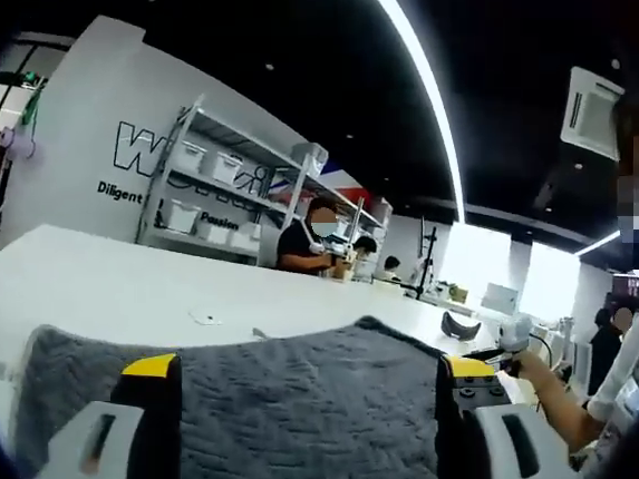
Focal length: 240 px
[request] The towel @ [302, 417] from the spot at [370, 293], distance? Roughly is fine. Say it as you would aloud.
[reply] one hundred twenty-two centimetres
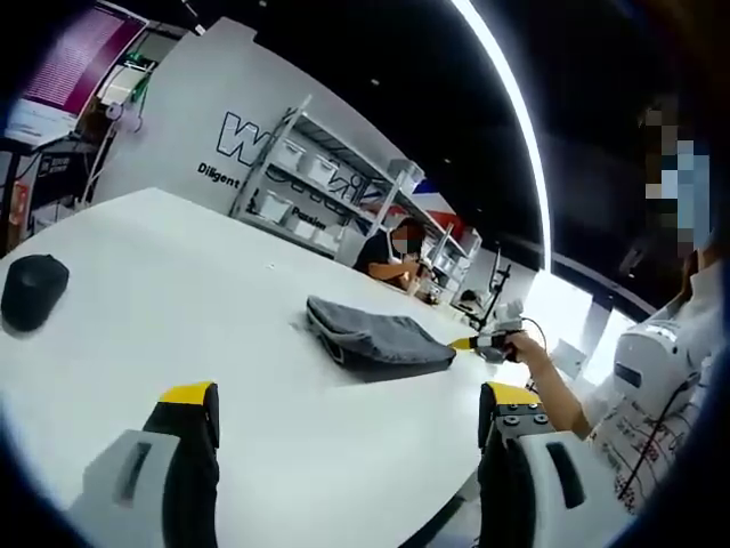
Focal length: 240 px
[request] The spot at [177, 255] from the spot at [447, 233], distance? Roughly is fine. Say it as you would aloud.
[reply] four hundred forty-four centimetres
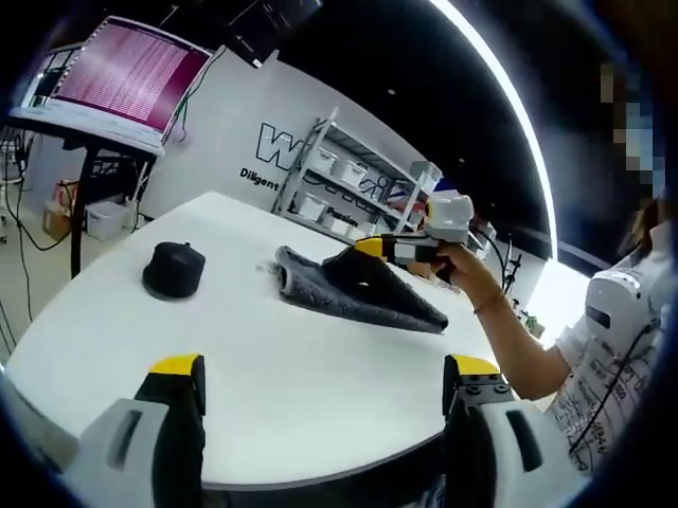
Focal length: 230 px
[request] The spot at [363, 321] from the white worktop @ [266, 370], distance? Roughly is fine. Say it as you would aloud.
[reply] twenty-two centimetres
